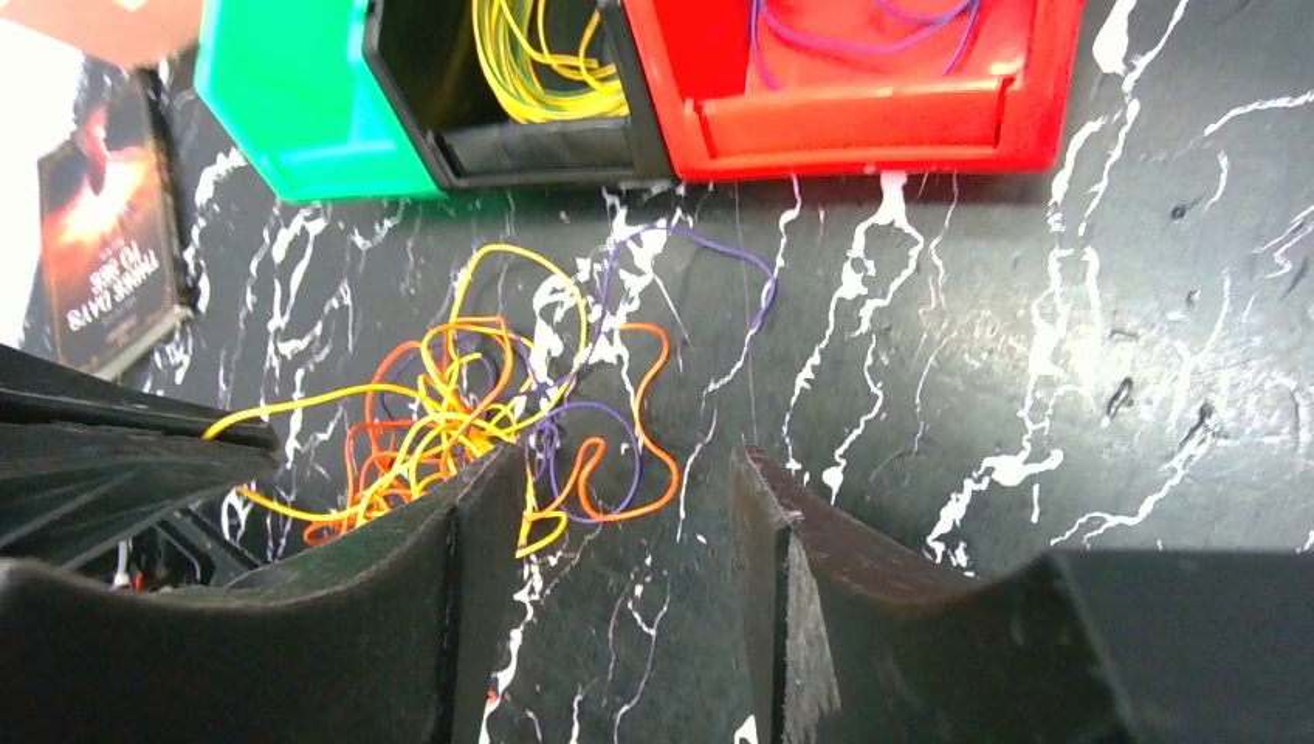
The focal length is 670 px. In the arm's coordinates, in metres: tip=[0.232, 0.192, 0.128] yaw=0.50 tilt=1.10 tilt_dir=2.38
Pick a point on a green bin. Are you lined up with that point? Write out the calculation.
Green bin: pixel (288, 92)
Where the gripper would land if lowered straight down: (792, 463)
Error right in the image ~ -0.247 m
Error up in the image ~ 0.193 m
Image right, in the arm's axes = (cos(yaw), sin(yaw)) = (cos(0.50), sin(0.50)) = (0.878, 0.479)
Image up, in the arm's axes = (-sin(yaw), cos(yaw)) = (-0.479, 0.878)
Move = error right * image right + error up * image up = -0.247 * (0.878, 0.479) + 0.193 * (-0.479, 0.878) = (-0.309, 0.051) m
Target = tip + move = (0.232, 0.192) + (-0.309, 0.051) = (-0.077, 0.243) m
Distance to move = sqrt((-0.309)**2 + 0.051**2) = 0.313 m
Lined up (within 0.02 m)? 0.313 >= 0.02, so no
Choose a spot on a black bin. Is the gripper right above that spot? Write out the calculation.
Black bin: pixel (485, 151)
Where the gripper would land if lowered straight down: (792, 463)
Error right in the image ~ -0.110 m
Error up in the image ~ 0.128 m
Image right, in the arm's axes = (cos(yaw), sin(yaw)) = (cos(0.50), sin(0.50)) = (0.878, 0.479)
Image up, in the arm's axes = (-sin(yaw), cos(yaw)) = (-0.479, 0.878)
Move = error right * image right + error up * image up = -0.110 * (0.878, 0.479) + 0.128 * (-0.479, 0.878) = (-0.158, 0.060) m
Target = tip + move = (0.232, 0.192) + (-0.158, 0.060) = (0.074, 0.252) m
Distance to move = sqrt((-0.158)**2 + 0.060**2) = 0.169 m
Lined up (within 0.02 m)? 0.169 >= 0.02, so no
